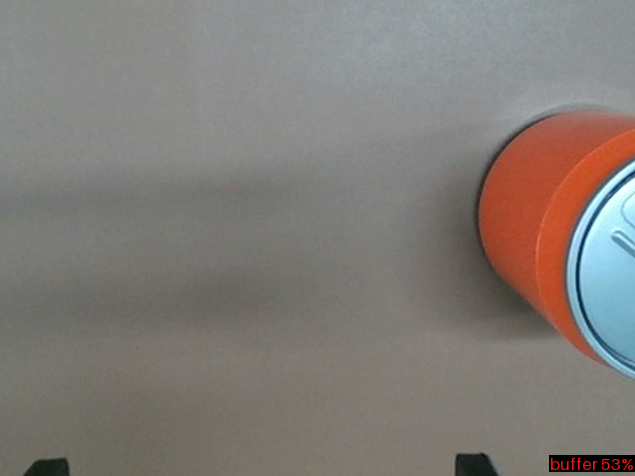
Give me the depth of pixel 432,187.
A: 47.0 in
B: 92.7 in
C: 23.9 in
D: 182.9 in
C: 23.9 in
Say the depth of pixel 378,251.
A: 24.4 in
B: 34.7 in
A: 24.4 in
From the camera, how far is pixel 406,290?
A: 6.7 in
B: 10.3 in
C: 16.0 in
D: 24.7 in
D: 24.7 in
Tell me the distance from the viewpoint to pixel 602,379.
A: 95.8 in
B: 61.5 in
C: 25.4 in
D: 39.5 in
C: 25.4 in
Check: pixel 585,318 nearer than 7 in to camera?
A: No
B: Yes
A: No
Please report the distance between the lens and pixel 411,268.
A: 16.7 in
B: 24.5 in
B: 24.5 in
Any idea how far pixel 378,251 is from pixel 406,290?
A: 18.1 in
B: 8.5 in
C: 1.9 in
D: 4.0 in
C: 1.9 in
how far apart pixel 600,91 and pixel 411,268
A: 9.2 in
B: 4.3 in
A: 9.2 in
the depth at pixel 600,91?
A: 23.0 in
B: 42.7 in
A: 23.0 in
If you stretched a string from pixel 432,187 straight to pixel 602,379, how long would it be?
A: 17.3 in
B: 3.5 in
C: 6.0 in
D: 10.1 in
D: 10.1 in
